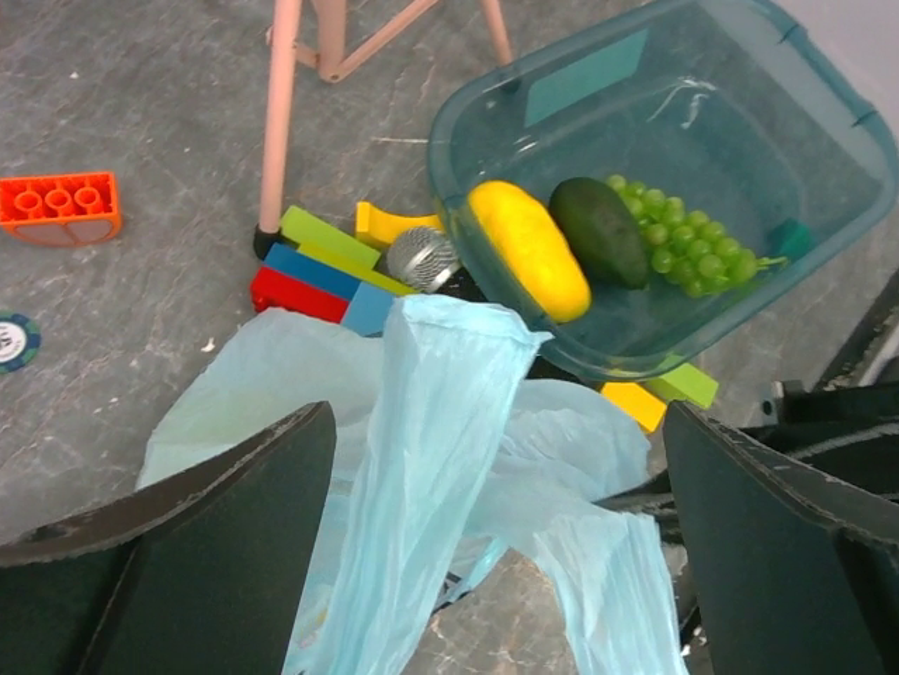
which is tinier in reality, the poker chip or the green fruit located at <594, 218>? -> poker chip
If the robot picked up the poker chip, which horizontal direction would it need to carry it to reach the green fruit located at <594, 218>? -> right
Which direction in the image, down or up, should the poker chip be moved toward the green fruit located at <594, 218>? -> up
